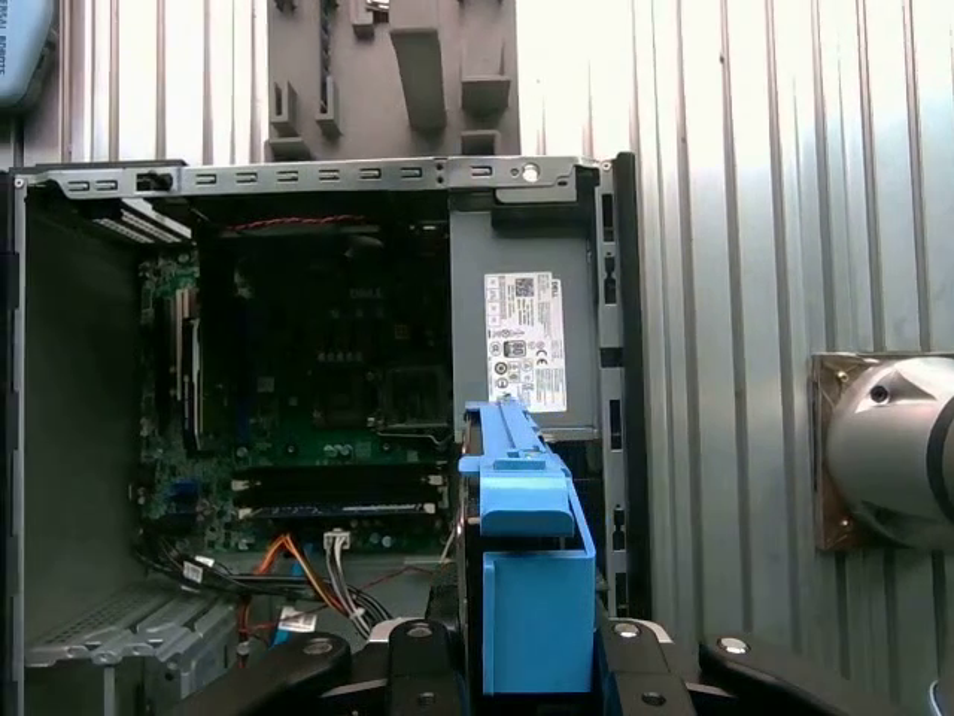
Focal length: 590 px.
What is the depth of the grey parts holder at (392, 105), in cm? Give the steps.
True size ≈ 20.6 cm
Opposite edges: (270, 80), (516, 80)
Size in the image = 516 - 270 = 246 px
Depth = focal length · true size / size in the image = 590 · 20.6 / 246 = 49.4 cm
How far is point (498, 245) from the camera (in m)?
0.330
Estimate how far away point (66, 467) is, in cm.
37.1
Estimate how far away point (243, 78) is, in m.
0.496
